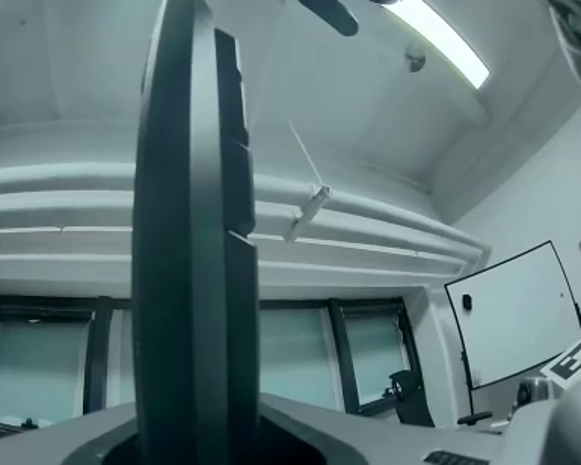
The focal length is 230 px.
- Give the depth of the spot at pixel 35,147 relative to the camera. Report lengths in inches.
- The camera is 39.0 inches from the spot at pixel 35,147.
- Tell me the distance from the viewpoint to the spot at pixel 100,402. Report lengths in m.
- I'd estimate 0.671 meters.
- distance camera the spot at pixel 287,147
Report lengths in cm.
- Roughly 211.2 centimeters from the viewpoint.
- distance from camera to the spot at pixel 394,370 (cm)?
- It's 179.6 centimeters away.
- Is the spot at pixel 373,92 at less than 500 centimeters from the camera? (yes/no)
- Yes.
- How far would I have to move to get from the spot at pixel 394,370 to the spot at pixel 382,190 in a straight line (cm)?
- The distance is about 172.2 centimeters.
